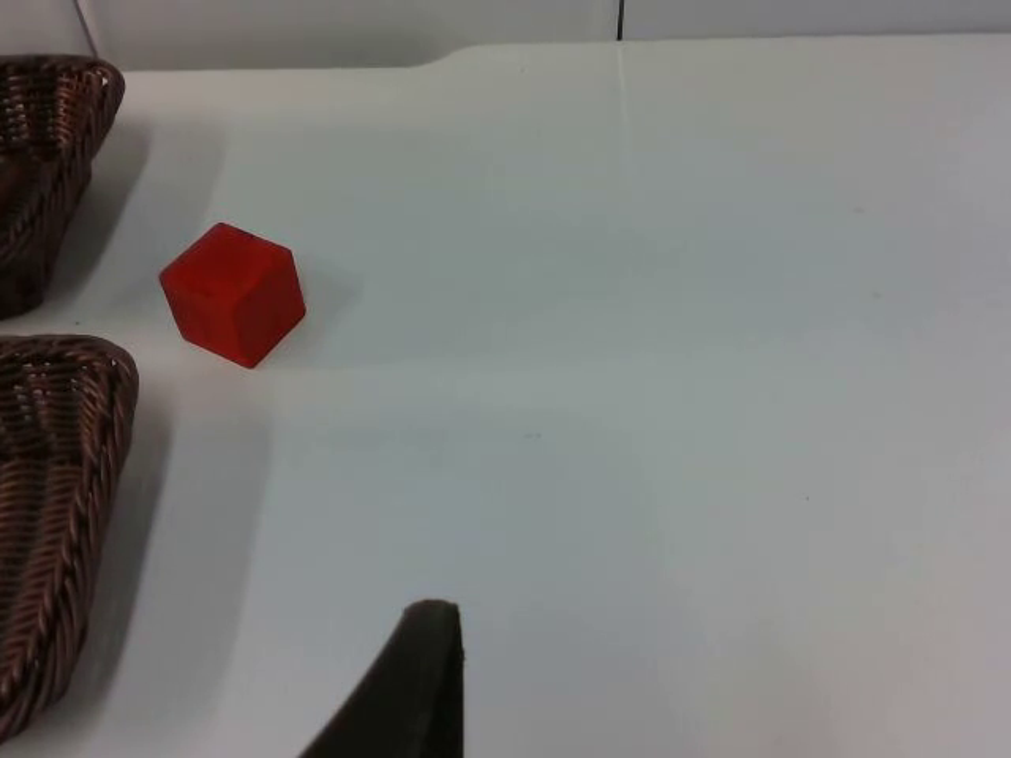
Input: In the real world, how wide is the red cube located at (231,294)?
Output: roughly 7.5 cm
